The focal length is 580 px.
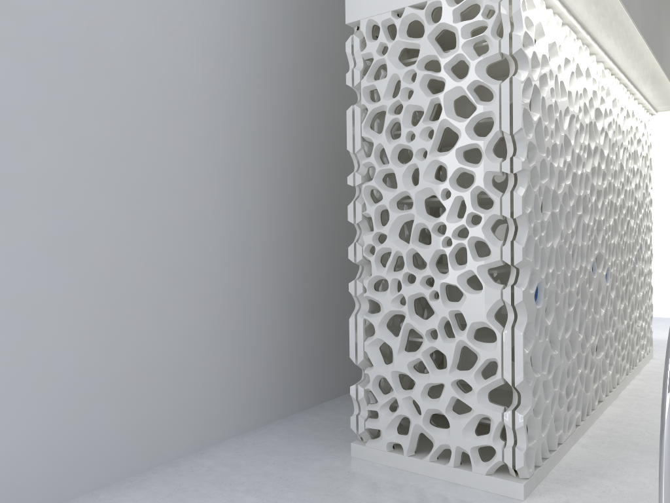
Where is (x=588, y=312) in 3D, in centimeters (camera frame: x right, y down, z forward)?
(211, 50, 483)

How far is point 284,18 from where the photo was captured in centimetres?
514

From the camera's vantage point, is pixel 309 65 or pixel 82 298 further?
pixel 309 65

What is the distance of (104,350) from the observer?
3.74 metres

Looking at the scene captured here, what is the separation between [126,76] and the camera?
3.87 metres

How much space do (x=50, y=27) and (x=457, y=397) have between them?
3.36 m

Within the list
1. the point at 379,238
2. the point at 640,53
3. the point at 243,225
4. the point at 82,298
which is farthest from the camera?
the point at 640,53

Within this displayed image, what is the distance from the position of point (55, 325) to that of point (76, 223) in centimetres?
64

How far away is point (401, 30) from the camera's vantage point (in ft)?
12.8

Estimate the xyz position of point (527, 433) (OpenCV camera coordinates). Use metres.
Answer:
(1.22, 1.15, 3.66)

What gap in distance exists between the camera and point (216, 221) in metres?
4.51

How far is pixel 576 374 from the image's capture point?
4458 millimetres

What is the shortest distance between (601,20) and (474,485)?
341cm

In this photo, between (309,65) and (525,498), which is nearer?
(525,498)

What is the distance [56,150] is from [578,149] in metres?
3.69

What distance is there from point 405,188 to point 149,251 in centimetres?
181

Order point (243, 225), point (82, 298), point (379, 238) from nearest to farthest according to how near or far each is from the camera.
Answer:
point (82, 298)
point (379, 238)
point (243, 225)

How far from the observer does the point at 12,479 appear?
10.8 feet

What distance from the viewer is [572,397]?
435 cm

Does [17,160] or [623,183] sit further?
[623,183]

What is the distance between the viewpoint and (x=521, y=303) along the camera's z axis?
3461mm

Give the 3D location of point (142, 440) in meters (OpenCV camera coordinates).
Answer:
(-1.32, 1.29, 3.97)

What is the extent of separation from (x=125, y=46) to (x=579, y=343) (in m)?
3.94
